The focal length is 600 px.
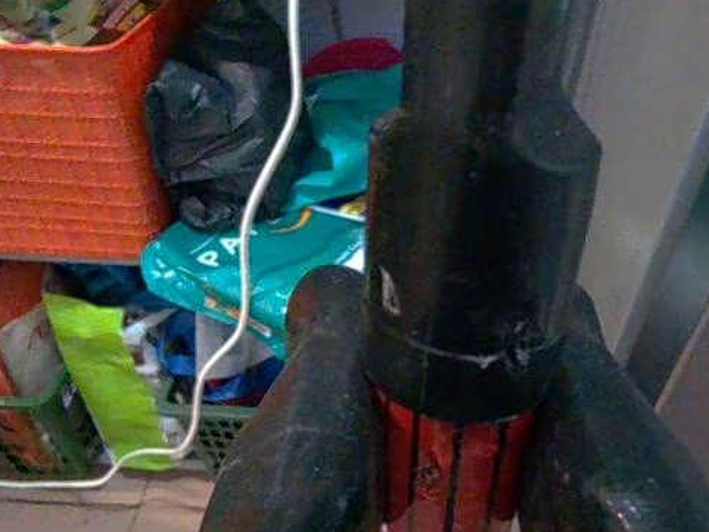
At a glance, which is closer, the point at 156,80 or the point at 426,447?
the point at 426,447

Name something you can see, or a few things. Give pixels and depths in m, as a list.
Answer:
- red handle (445,512): 0.074 m

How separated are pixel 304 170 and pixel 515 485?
520 millimetres

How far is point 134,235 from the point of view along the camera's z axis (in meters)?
0.548

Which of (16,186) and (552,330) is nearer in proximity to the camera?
(552,330)

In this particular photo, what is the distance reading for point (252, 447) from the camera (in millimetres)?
61

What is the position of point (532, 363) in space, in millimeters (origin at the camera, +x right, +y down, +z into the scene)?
(19, 10, 61)

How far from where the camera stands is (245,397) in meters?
0.699

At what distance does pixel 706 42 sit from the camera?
272 millimetres

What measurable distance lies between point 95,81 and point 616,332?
0.405 m

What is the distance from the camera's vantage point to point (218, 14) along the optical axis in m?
0.546

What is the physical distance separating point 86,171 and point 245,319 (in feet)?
0.578

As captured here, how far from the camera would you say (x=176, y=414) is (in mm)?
736

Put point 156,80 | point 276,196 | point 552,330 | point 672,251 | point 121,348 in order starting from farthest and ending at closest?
point 121,348, point 276,196, point 156,80, point 672,251, point 552,330

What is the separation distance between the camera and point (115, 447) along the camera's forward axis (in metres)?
0.818

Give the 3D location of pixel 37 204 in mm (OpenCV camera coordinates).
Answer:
(-271, -53, 536)

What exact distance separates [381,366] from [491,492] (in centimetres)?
2.3

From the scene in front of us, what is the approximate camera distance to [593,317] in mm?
80
